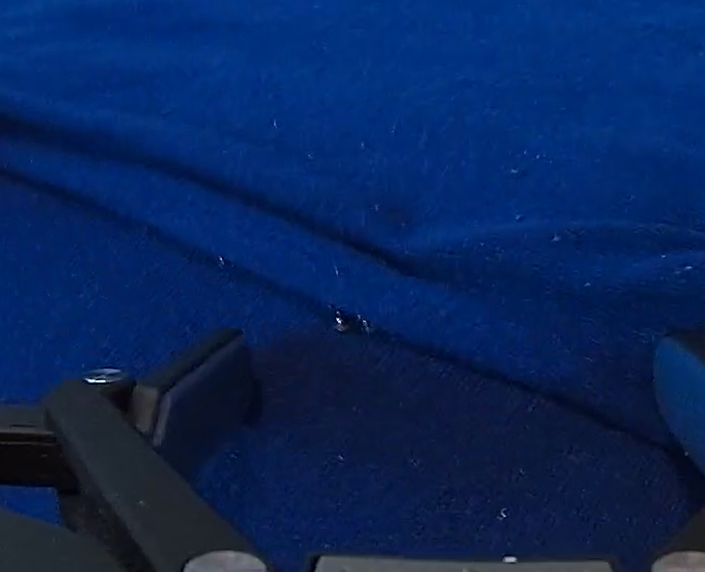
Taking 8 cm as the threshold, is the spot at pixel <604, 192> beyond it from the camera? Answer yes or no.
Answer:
Yes.
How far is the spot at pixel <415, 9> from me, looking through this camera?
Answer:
22.4 cm.
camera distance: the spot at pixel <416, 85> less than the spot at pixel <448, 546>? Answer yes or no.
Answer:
No.
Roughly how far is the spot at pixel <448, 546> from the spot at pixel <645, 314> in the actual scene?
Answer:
6.0 cm.
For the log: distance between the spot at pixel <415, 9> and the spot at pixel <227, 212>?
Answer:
8.9 cm.
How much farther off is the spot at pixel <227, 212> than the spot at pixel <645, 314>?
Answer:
3.4 cm.
